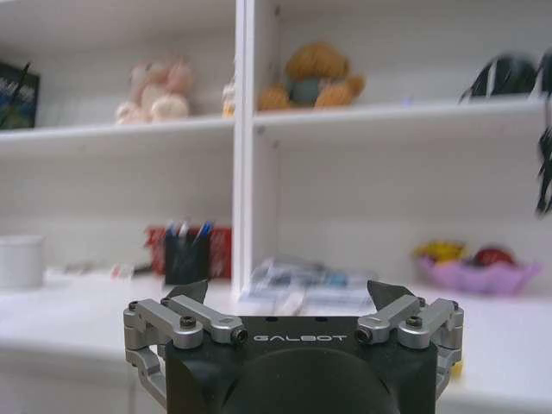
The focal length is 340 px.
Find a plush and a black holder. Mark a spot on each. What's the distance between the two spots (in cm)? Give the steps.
Plush: pixel (313, 79), depth ~ 78.6 cm
Black holder: pixel (186, 254), depth ~ 65.8 cm
Gap in the image plane ~ 47.0 cm
Depth gap = 78.6 - 65.8 = 12.8 cm
Total distance = sqrt(gap in the image plane**2 + depth gap**2) = sqrt(47.0**2 + 12.8**2) = 48.7 cm
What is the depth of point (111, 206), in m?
1.008
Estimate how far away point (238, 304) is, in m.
0.551
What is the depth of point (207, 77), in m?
0.948
